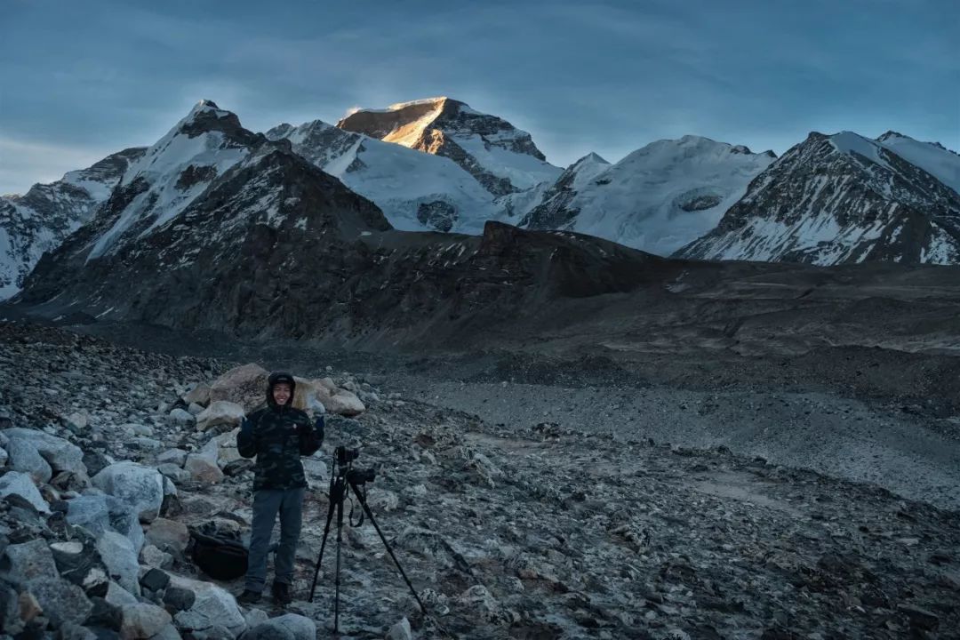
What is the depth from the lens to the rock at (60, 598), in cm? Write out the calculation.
Edge pixels: (27, 584), (91, 612)
Real size across the line of sight: about 37.9 cm
Size in the image = sqrt((91 - 27)^2 + (612 - 584)^2) = 70 px
Focal length: about 820 px
Distance = focal length * real size / size in the image = 820 * 37.9 / 70 = 444.0 cm
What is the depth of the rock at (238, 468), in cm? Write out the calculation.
Edge pixels: (223, 472), (253, 462)
Real size across the line of sight: about 38.8 cm
Size in the image = sqrt((253 - 223)^2 + (472 - 462)^2) = 32 px
Distance = focal length * real size / size in the image = 820 * 38.8 / 32 = 994.2 cm
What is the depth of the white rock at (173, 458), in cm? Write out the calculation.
Edge pixels: (157, 455), (186, 458)
Real size across the line of sight: about 35.0 cm
Size in the image = sqrt((186 - 157)^2 + (458 - 455)^2) = 29 px
Distance = focal length * real size / size in the image = 820 * 35.0 / 29 = 989.7 cm
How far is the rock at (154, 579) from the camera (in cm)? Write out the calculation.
Edge pixels: (139, 581), (169, 581)
Real size across the line of sight: about 20.3 cm
Size in the image = 169 - 139 = 30 px
Distance = focal length * real size / size in the image = 820 * 20.3 / 30 = 554.9 cm
